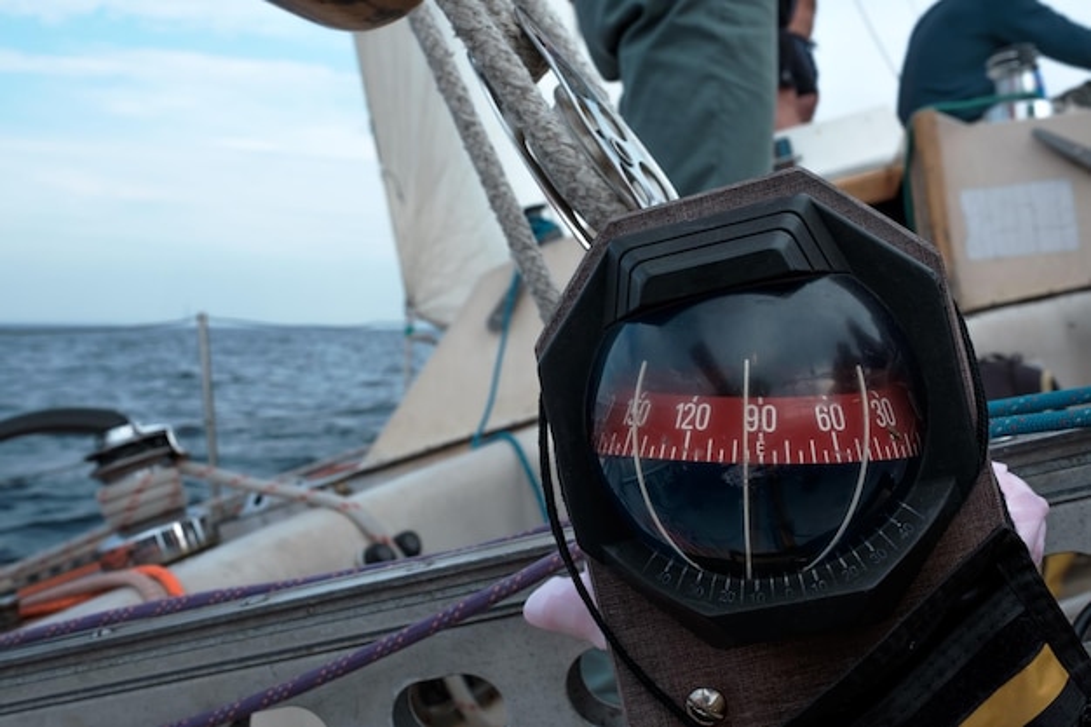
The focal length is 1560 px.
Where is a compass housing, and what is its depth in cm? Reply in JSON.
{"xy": [762, 391], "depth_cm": 41.7}
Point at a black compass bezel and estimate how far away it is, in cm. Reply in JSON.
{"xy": [731, 269], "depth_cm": 41.0}
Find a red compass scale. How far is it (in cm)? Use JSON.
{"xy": [764, 429], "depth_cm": 41.7}
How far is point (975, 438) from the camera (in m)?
0.429
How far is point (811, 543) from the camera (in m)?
0.419
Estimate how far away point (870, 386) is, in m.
0.420
